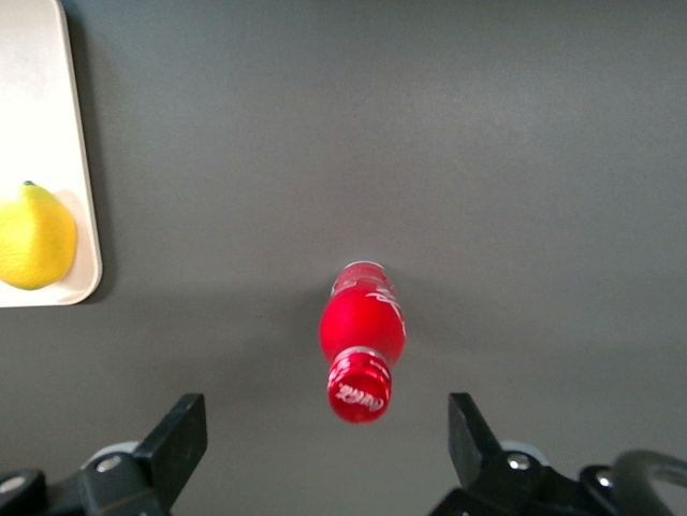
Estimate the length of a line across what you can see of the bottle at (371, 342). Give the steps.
True size: about 4.4 cm
Endpoints: (320, 342), (404, 342)
Apparent size = 404 - 320 = 84 px
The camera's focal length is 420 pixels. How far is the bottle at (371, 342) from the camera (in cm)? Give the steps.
Distance from the camera = focal length * true size / apparent size = 420 * 4.4 / 84 = 22.0 cm
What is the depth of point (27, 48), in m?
0.324
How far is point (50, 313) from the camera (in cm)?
35.5
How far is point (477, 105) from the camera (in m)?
0.320
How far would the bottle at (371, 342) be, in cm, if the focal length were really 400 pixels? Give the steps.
Distance from the camera = focal length * true size / apparent size = 400 * 4.4 / 84 = 21.0 cm
